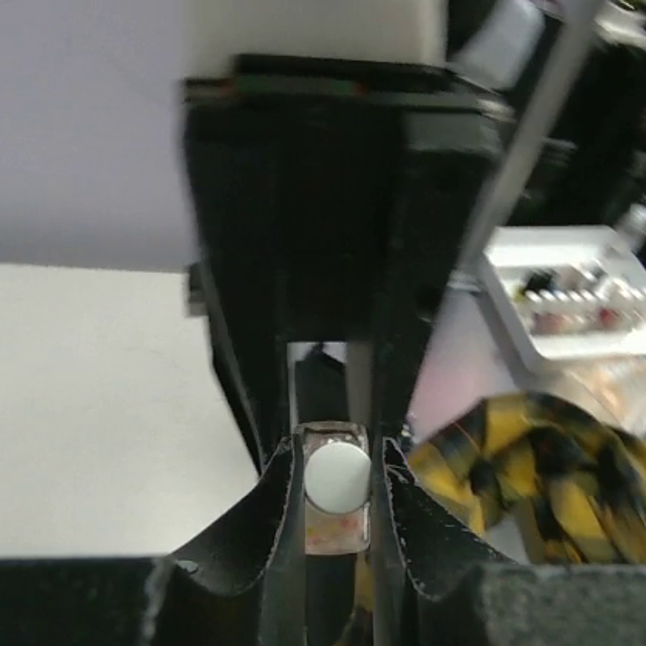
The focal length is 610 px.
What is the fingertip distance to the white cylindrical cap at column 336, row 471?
Something like 0.6cm.
